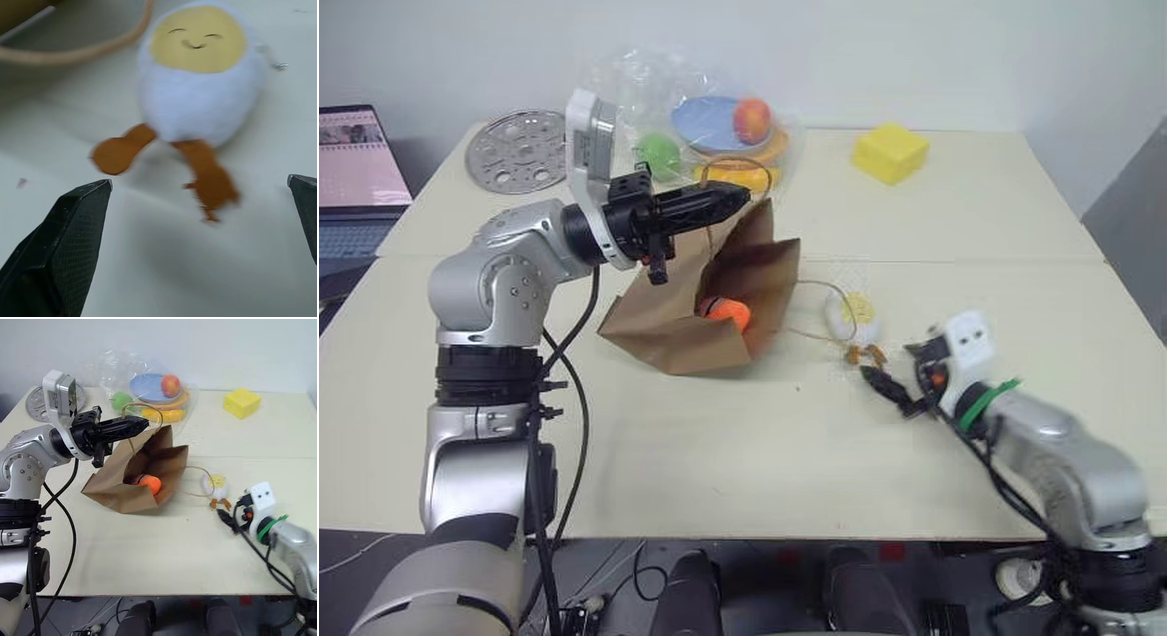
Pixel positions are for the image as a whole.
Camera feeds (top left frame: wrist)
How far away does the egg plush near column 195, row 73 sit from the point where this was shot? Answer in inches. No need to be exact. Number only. 5
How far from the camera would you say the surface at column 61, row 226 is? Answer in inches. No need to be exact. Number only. 3
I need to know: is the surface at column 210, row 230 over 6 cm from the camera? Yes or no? yes
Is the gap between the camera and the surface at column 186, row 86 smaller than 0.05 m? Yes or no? no
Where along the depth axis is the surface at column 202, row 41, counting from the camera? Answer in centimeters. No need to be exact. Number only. 13
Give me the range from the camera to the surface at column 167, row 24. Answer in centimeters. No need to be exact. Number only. 14
